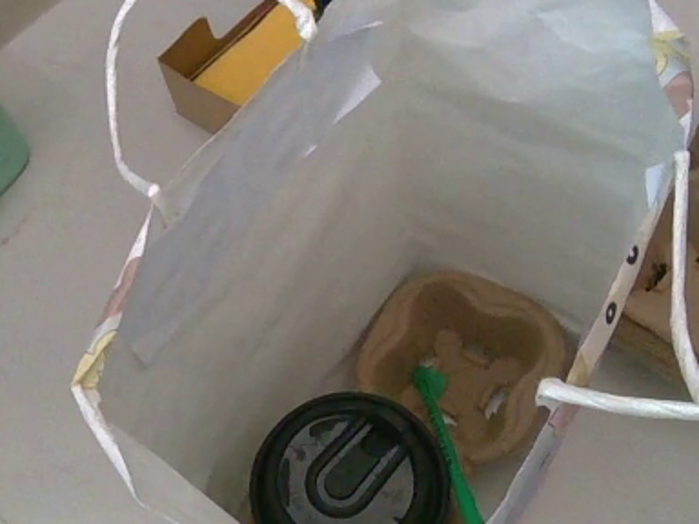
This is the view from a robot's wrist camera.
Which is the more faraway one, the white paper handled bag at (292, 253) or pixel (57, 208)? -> Pixel (57, 208).
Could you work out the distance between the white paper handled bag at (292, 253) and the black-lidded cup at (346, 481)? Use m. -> Roughly 0.102 metres.
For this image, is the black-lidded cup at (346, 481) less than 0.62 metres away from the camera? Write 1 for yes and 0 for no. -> 1
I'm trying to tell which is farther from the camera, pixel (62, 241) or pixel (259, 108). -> Pixel (62, 241).
